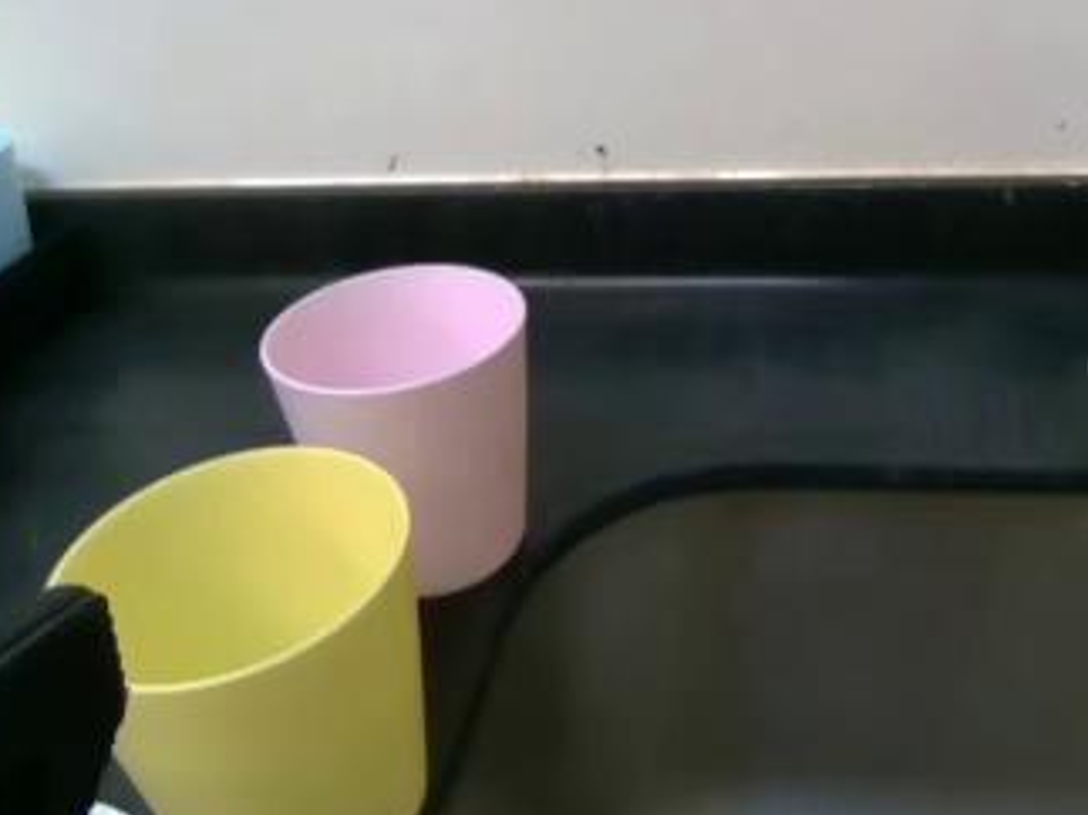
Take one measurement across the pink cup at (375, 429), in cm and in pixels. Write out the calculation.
True span ≈ 6.4 cm
Edges: (291, 429), (527, 429)
Span in pixels = 527 − 291 = 236 px
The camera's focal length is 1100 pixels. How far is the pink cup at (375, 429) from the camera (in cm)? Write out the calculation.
Distance = focal length × true span ÷ span in pixels = 1100 × 6.4 ÷ 236 = 29.8 cm
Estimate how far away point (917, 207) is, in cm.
45.6
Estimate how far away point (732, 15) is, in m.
0.453
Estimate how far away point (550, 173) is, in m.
0.488
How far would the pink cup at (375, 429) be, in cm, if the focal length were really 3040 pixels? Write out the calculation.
Distance = focal length × true span ÷ span in pixels = 3040 × 6.4 ÷ 236 = 82.4 cm
